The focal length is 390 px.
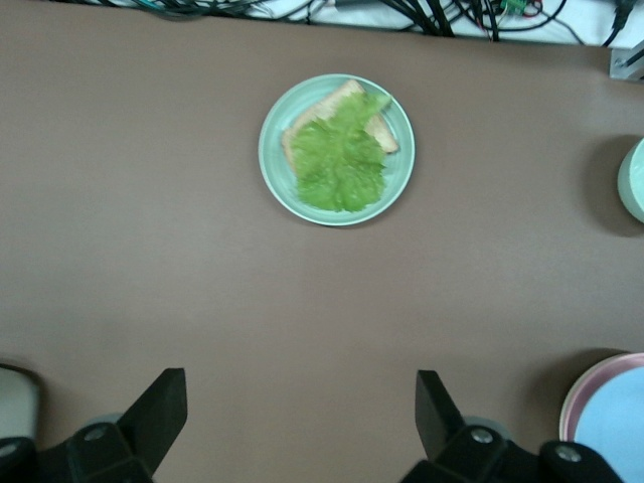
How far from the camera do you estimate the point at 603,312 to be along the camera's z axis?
0.497 m

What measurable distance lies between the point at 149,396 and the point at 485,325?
46.2 centimetres

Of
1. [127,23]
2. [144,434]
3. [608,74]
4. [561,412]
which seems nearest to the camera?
[144,434]

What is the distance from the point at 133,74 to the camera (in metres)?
0.547

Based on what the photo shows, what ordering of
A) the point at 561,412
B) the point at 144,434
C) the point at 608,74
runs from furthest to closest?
the point at 608,74
the point at 561,412
the point at 144,434

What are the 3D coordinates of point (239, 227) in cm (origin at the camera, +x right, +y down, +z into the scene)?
(-11.5, -2.4, 52.5)

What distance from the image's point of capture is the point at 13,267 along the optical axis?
1.760 feet

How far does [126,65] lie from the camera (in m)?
0.548

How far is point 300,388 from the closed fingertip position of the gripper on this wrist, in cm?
36.5

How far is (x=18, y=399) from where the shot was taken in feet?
1.592

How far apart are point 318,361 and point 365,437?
11.3 centimetres

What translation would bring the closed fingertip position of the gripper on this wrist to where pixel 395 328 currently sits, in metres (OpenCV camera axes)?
(0.102, 0.045, 0.343)

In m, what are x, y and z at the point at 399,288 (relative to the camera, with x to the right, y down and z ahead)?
(0.098, 0.055, 0.510)

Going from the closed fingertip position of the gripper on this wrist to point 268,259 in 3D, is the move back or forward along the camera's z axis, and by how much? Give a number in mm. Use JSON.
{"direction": "forward", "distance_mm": 356}

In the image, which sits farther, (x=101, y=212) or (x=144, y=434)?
(x=101, y=212)

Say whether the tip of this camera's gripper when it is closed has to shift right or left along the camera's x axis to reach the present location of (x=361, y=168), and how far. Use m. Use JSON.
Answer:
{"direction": "right", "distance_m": 0.056}

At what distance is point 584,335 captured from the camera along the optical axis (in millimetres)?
496

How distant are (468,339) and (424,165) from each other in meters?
0.235

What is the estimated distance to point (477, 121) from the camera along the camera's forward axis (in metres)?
0.520

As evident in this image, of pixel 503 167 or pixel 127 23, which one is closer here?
pixel 503 167

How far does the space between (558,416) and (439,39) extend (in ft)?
1.706

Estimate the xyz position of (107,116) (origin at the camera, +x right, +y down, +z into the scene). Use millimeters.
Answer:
(-307, -183, 544)

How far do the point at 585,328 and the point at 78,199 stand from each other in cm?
69.9

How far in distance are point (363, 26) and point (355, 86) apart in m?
0.116

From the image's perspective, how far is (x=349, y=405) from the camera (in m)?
0.503

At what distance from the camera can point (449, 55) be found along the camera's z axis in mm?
528

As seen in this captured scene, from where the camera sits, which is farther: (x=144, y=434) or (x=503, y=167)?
(x=503, y=167)
